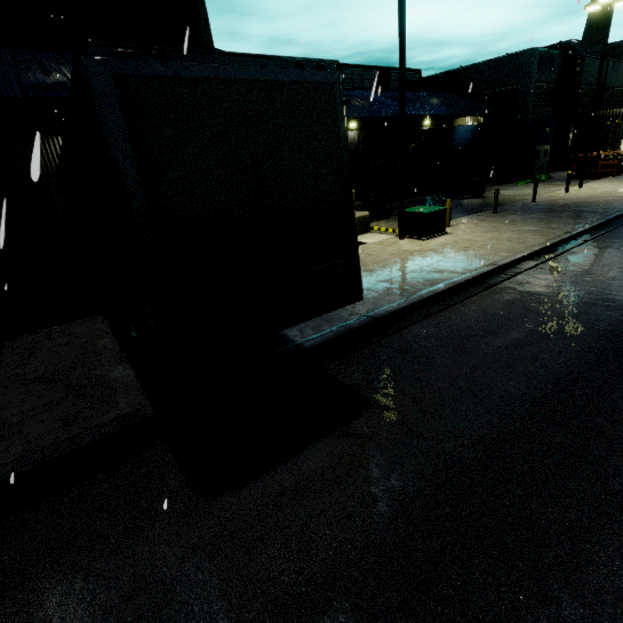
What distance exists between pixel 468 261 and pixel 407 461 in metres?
8.22

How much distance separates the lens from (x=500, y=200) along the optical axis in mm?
22430

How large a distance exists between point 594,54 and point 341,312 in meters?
80.2

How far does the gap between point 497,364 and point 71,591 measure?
256 inches

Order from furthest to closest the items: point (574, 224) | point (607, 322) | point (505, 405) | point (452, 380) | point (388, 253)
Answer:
point (574, 224)
point (388, 253)
point (607, 322)
point (452, 380)
point (505, 405)

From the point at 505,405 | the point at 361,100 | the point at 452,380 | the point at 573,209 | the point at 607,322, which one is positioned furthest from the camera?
the point at 361,100

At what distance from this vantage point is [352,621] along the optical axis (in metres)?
3.14

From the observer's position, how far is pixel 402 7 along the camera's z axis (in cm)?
1152

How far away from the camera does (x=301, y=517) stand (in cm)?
407

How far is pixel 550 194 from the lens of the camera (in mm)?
21797

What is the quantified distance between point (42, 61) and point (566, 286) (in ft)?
59.2

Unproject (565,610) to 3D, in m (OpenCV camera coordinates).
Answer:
(2.10, 2.47, 3.06)

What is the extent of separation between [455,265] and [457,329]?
3.80 metres

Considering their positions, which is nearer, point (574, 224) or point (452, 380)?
point (452, 380)

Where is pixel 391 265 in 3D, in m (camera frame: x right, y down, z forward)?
(2.55, -1.44, 11.45)

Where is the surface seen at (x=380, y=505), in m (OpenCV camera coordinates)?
(0.77, 2.15, 4.10)

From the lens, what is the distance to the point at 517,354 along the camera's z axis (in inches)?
261

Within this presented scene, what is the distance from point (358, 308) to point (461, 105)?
30873 mm

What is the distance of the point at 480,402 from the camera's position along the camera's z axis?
5.52 m

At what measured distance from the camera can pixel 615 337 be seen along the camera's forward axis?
270 inches

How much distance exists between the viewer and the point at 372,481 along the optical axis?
4.41 m

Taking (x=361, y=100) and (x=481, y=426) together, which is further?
(x=361, y=100)
